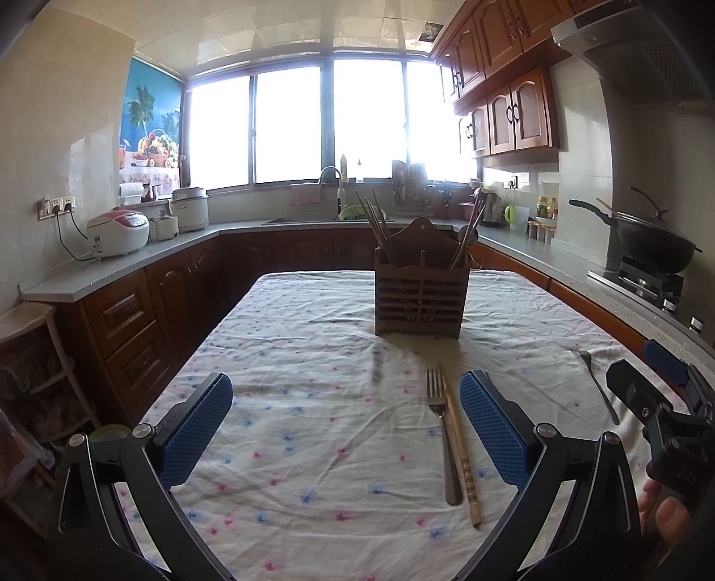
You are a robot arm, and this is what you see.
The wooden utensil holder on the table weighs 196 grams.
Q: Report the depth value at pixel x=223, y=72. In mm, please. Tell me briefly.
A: Its depth is about 1740 mm.
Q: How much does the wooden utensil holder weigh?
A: 196 grams
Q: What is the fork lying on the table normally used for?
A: Picking up and eating food
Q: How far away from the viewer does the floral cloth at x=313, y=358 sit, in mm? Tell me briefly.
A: Its depth is about 382 mm.
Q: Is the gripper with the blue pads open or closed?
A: The gripper is open.
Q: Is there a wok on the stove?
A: Yes, there is.
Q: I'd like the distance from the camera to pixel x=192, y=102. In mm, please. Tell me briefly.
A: Estimated at 1862 mm.
